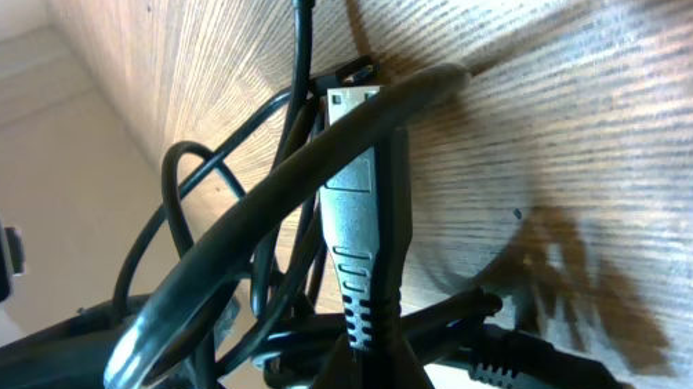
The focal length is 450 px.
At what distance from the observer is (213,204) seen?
537mm

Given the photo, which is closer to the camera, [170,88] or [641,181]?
[641,181]

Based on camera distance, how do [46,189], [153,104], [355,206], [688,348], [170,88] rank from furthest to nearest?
[46,189] > [153,104] > [170,88] > [688,348] > [355,206]

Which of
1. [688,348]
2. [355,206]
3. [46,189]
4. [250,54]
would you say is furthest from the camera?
[46,189]

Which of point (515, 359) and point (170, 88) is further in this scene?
point (170, 88)

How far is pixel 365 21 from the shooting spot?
135 mm

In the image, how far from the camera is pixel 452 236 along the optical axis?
0.17 m

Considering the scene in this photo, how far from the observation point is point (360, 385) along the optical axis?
0.08 m

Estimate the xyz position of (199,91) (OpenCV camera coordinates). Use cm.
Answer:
(-10.0, -7.1, 31.4)

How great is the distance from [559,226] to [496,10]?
6.1 centimetres

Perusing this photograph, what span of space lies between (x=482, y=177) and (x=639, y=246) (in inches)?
1.82

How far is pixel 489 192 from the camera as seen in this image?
13.5 cm

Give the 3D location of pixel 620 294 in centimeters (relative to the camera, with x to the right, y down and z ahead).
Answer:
(7.4, 2.7, 11.6)

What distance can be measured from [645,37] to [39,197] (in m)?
0.84

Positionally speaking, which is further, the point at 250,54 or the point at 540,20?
the point at 250,54

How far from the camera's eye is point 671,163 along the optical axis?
0.09 meters

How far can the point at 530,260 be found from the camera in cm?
13.8

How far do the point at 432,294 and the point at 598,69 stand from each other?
5.63 inches

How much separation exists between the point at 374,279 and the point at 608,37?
64 mm

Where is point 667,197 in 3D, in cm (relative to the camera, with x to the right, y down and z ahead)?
(6.9, 0.1, 9.0)

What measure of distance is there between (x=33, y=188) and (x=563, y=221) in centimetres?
81.5

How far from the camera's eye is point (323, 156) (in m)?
0.07

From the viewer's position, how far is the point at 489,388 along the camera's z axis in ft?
0.72
